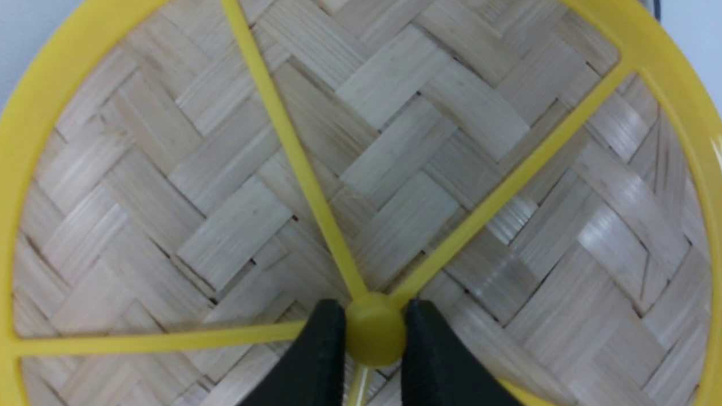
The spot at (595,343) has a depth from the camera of 0.130 m.
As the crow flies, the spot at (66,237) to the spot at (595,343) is 0.134 m.
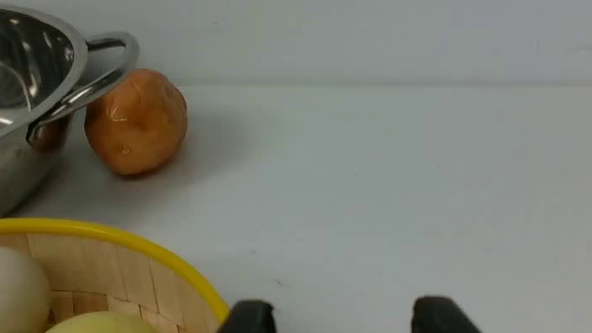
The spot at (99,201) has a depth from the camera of 0.445 m.
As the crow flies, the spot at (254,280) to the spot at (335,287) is 0.041 m.
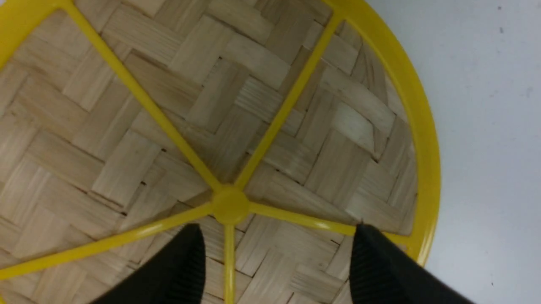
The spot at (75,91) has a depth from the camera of 0.145 m.
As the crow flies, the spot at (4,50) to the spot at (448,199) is 0.220 m.
